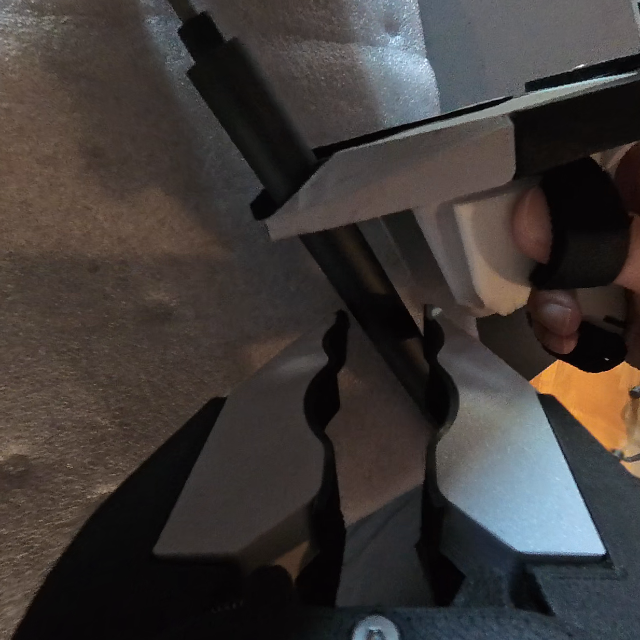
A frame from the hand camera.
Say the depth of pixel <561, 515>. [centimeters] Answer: Somewhere near 6.0cm.
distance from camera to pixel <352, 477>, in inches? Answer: Estimated at 6.1in.
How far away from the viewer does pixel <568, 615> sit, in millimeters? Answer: It's roughly 48mm from the lens.
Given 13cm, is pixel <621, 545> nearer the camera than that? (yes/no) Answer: yes
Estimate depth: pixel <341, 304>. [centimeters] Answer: 15.6cm or so.
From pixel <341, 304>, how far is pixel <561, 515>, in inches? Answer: About 4.2in, straight-line.
